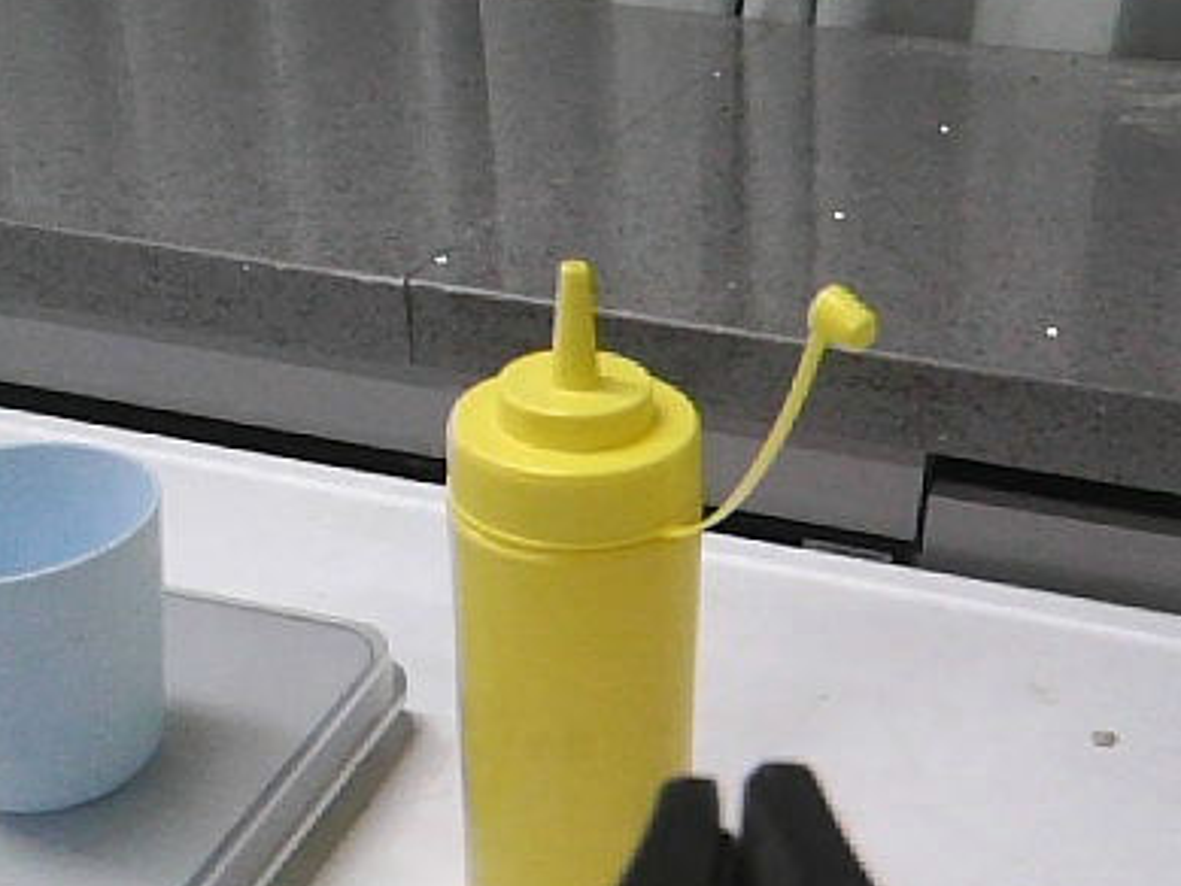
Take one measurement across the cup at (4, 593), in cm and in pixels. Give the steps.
Real size: about 10.1 cm
Edges: (0, 448), (11, 812)
Size in the image = sqrt((11 - 0)^2 + (812 - 448)^2) = 364 px
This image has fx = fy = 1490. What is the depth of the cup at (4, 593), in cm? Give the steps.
Depth = focal length * real size / size in the image = 1490 * 10.1 / 364 = 41.3 cm
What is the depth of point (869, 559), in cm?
63.5
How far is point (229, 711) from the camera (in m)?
0.46
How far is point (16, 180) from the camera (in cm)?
72.3
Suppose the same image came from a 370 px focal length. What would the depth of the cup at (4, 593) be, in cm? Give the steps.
Depth = focal length * real size / size in the image = 370 * 10.1 / 364 = 10.3 cm
